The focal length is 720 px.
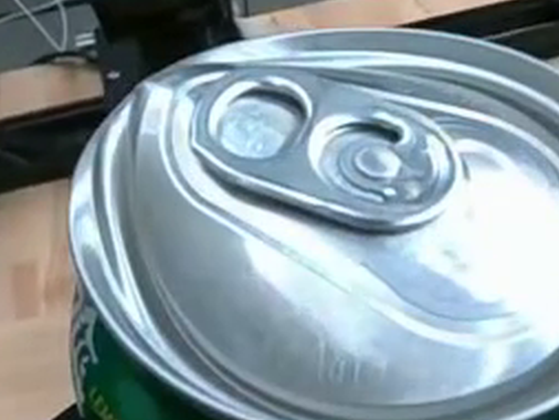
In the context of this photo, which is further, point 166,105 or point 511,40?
point 511,40

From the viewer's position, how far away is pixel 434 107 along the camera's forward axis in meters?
0.07

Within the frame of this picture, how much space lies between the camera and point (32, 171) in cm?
54.8

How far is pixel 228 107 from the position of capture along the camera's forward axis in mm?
73

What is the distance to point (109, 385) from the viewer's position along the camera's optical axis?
0.06m

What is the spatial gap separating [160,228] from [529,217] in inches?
1.28

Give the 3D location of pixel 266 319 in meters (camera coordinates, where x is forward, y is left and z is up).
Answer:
(0.058, 0.001, -0.009)

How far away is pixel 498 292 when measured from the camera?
0.06 meters

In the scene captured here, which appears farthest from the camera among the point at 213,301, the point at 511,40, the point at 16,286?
the point at 511,40

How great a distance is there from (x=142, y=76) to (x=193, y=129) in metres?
0.50

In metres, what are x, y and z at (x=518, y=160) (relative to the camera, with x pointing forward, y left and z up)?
(0.068, -0.023, 0.005)

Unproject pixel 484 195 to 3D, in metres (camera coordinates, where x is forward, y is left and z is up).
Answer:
(0.064, -0.019, 0.001)

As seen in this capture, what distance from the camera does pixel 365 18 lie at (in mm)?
683

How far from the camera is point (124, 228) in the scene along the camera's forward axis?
0.210 ft

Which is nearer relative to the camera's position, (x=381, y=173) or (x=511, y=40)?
(x=381, y=173)

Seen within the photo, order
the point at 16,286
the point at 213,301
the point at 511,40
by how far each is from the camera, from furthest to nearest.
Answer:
the point at 511,40
the point at 16,286
the point at 213,301

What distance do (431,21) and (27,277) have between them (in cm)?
39.6

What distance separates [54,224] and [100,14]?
0.15m

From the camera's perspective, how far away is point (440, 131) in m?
0.07

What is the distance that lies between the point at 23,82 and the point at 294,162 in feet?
2.15

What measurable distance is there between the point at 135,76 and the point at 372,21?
22.9 cm

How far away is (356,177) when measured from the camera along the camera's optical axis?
2.53 inches
